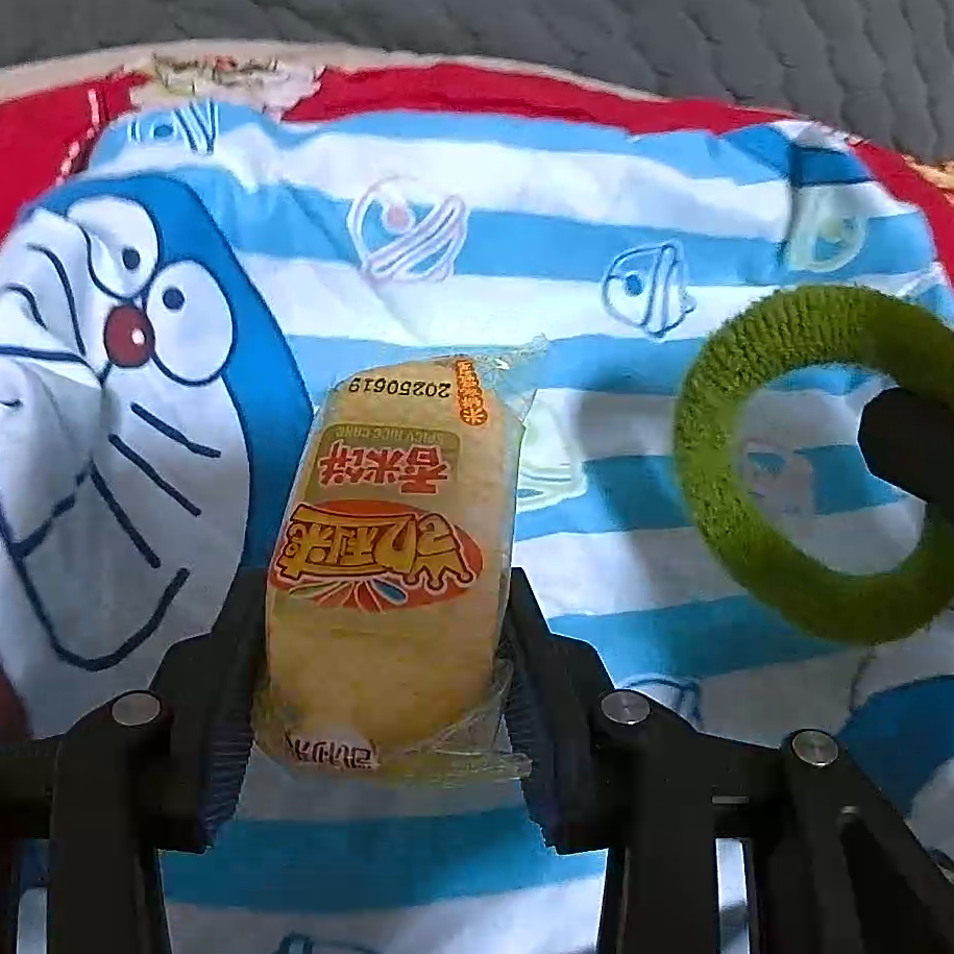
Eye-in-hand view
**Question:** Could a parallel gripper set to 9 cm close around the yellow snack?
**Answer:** Yep.

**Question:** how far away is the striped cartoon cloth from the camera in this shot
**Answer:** Along the camera's viewing axis, the striped cartoon cloth is 17.3 cm out.

